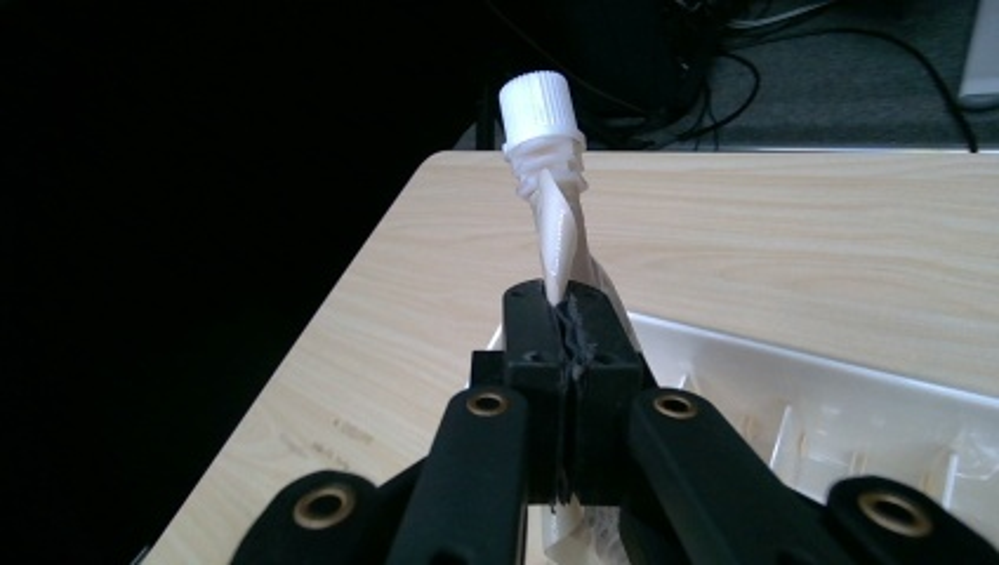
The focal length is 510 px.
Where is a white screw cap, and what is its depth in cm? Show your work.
Pixel: (536, 100)
Endpoints: (503, 112), (571, 105)
Apparent span = √((571 − 503)² + (112 − 105)²) = 68 px
Actual span ≈ 1.4 cm
Depth = focal length × actual span ÷ apparent span = 510 × 1.4 ÷ 68 = 10.5 cm
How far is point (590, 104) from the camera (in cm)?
131.5
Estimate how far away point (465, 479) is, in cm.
5.7
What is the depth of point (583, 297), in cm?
9.7
